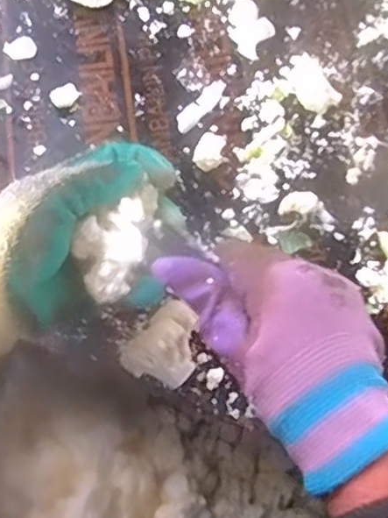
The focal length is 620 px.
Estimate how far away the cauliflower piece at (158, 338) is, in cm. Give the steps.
Edge pixels: (133, 375), (196, 314)
True span ~ 5.6 cm
Apparent span = sqrt((196 - 133)**2 + (375 - 314)**2) = 88 px
Depth = focal length * true span / apparent span = 620 * 5.6 / 88 = 39.5 cm
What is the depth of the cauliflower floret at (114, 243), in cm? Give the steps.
Edge pixels: (150, 183), (98, 304)
True span ~ 7.8 cm
Apparent span = sqrt((150 - 98)**2 + (304 - 183)**2) = 132 px
Depth = focal length * true span / apparent span = 620 * 7.8 / 132 = 36.6 cm
